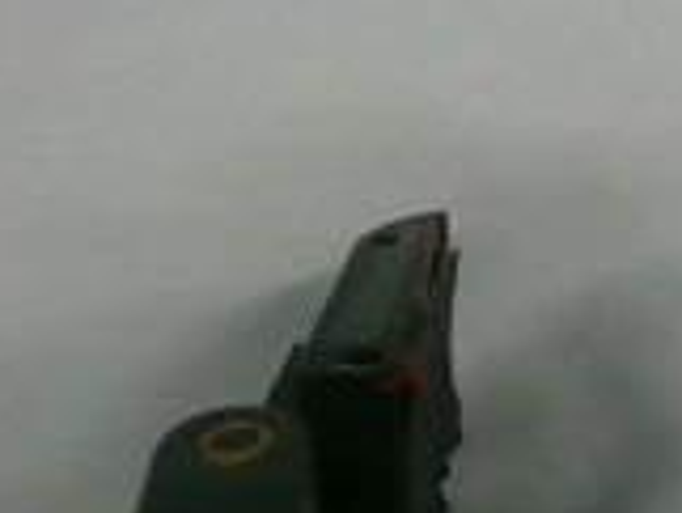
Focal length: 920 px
The surface at column 569, row 264 is how far from the surface at column 535, row 464? Round it. Say it as you would aloud. Three centimetres
The surface at column 150, row 404 is less than 18 centimetres from camera, true? Yes
How far from the camera would you say the surface at column 476, row 493 is? Round it. Say it as you would aloud. Eleven centimetres
how far away is the surface at column 281, row 78 from the camera in this shot
Round it. Say it as you would aloud. Fourteen centimetres
I'd like the distance from the camera to the surface at column 552, row 472. Round it. Say it as you would aloud. Eleven centimetres
